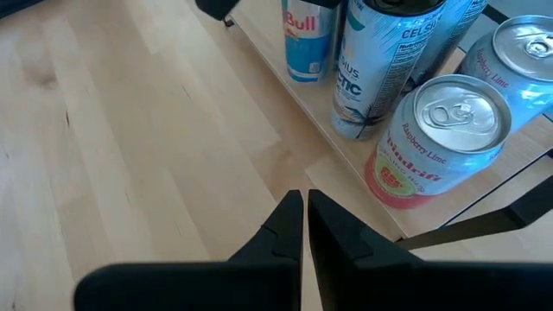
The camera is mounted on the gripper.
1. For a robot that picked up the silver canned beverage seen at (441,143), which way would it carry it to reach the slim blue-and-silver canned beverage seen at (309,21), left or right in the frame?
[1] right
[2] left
2
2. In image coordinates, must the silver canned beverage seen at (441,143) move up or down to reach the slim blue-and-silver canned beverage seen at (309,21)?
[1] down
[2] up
2
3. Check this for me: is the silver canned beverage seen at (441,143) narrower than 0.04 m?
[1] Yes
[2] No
2
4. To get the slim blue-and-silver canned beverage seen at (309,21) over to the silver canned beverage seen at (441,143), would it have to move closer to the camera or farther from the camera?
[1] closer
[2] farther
1
